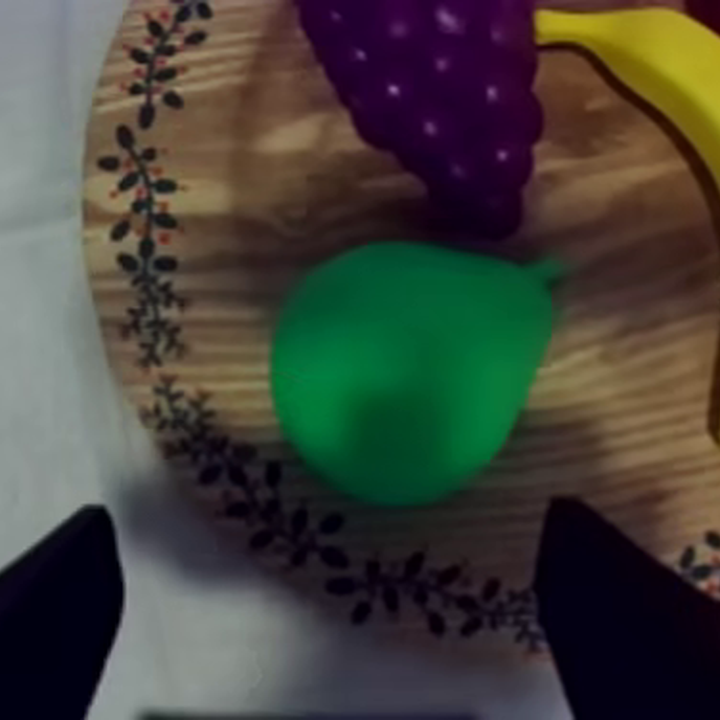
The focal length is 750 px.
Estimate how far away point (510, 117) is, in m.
0.186
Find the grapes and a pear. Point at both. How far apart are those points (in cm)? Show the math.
Grapes: pixel (429, 89), depth ≈ 18.2 cm
Pear: pixel (408, 368), depth ≈ 16.6 cm
Gap in the image plane ≈ 7.2 cm
Depth gap = 18.2 - 16.6 = 1.6 cm
Total distance = √(gap in the image plane² + depth gap²) = √(7.2² + 1.6²) = 7.4 cm
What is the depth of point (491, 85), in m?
0.181
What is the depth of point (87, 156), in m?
0.214
